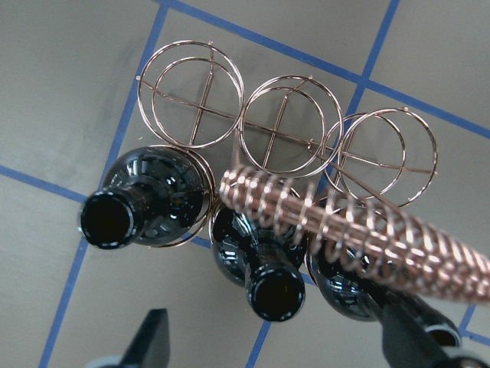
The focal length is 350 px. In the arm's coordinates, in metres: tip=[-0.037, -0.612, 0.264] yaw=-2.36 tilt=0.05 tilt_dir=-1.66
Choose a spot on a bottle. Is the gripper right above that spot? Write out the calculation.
Bottle: pixel (155, 195)
Spot straight below the gripper: (270, 302)
Gap right in the picture ≈ -0.061 m
Gap up in the picture ≈ 0.051 m
Picture right, in the arm's axes = (cos(yaw), sin(yaw)) = (cos(-2.36), sin(-2.36)) = (-0.710, -0.704)
Picture up, in the arm's axes = (-sin(yaw), cos(yaw)) = (0.704, -0.710)
Move = gap right × picture right + gap up × picture up = -0.061 × (-0.710, -0.704) + 0.051 × (0.704, -0.710) = (0.079, 0.007) m
Goal = tip + move = (-0.037, -0.612) + (0.079, 0.007) = (0.042, -0.605) m
Distance to move = √(0.079² + 0.007²) = 0.079 m
Lined up (within 0.02 m)? 0.079 ≥ 0.02, so no
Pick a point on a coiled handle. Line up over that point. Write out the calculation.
Coiled handle: pixel (414, 258)
Spot straight below the gripper: (270, 302)
Gap right in the picture ≈ 0.037 m
Gap up in the picture ≈ 0.039 m
Picture right, in the arm's axes = (cos(yaw), sin(yaw)) = (cos(-2.36), sin(-2.36)) = (-0.710, -0.704)
Picture up, in the arm's axes = (-sin(yaw), cos(yaw)) = (0.704, -0.710)
Move = gap right × picture right + gap up × picture up = 0.037 × (-0.710, -0.704) + 0.039 × (0.704, -0.710) = (0.001, -0.054) m
Goal = tip + move = (-0.037, -0.612) + (0.001, -0.054) = (-0.036, -0.666) m
Distance to move = √(0.001² + (-0.054)²) = 0.054 m
Lined up already (within 0.02 m)? 0.054 ≥ 0.02, so no
